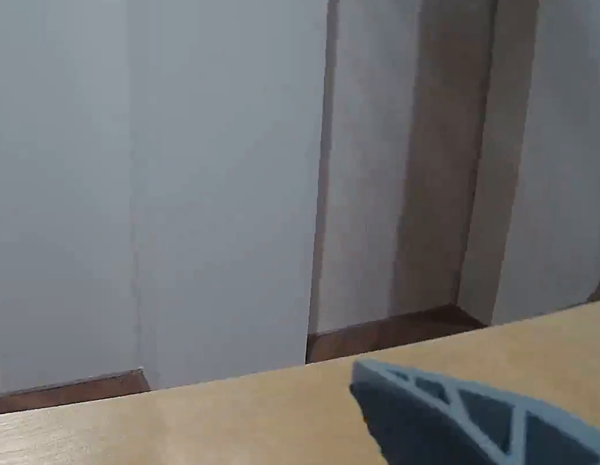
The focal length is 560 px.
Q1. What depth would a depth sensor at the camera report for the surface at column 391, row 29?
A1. It's 1.86 m away.

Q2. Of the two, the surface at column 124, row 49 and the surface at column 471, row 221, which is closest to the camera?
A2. The nearer one is the surface at column 124, row 49.

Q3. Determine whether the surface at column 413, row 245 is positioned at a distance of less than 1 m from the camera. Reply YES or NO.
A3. NO

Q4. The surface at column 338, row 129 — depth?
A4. Looks like 1.88 m.

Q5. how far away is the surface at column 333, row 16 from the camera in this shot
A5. 1.74 m from the camera.

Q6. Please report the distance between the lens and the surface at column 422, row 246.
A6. About 2.24 m from the camera.

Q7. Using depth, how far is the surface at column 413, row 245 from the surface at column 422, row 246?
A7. roughly 0.05 m

